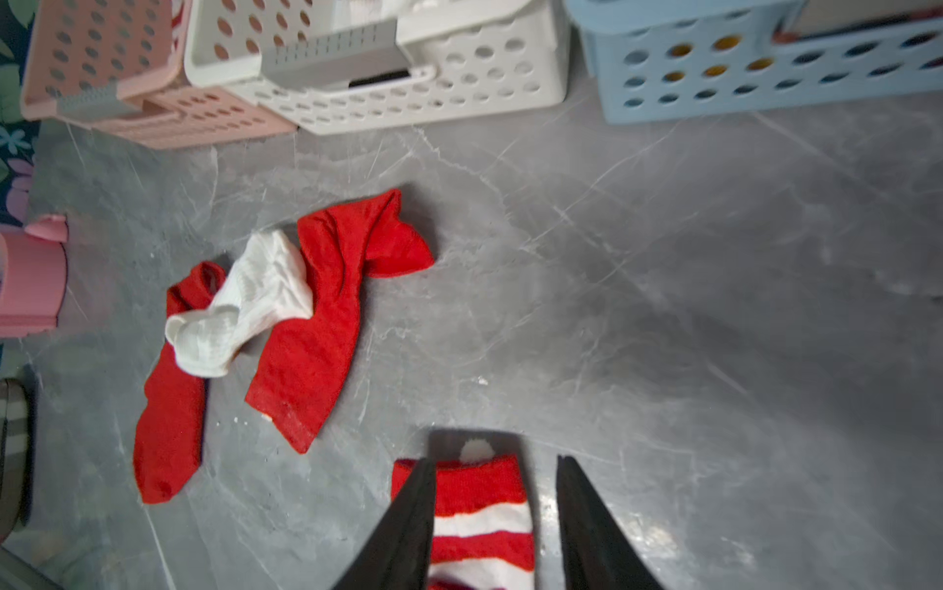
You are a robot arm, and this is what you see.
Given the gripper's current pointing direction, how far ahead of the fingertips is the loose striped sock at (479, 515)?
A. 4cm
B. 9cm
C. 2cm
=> A.
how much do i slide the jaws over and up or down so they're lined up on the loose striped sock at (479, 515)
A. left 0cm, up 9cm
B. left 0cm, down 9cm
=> B.
